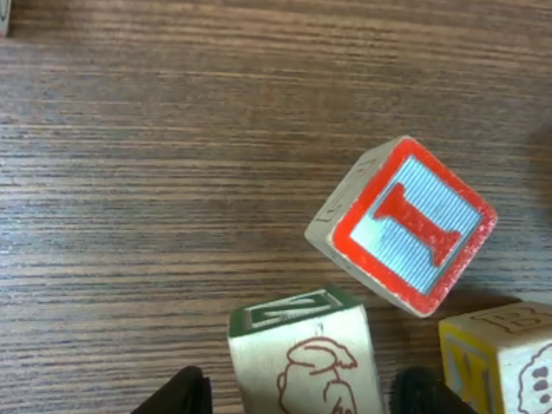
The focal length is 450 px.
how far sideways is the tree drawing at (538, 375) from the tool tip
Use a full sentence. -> To be in line with the tree drawing at (538, 375), the fingertips should slide 5.5 centimetres right.
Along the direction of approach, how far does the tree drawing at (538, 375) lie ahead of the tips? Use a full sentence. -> The forward offset of the tree drawing at (538, 375) from the gripper's fingertips along the gripper's axis is 0.9 centimetres.
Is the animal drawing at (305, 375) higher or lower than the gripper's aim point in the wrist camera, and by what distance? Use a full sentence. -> In the gripper's frame, the animal drawing at (305, 375) sits relative to its pointing line, up or down, at 0.4 centimetres up.
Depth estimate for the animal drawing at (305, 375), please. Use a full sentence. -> From where the picture was taken, the animal drawing at (305, 375) is about 9.4 centimetres away.
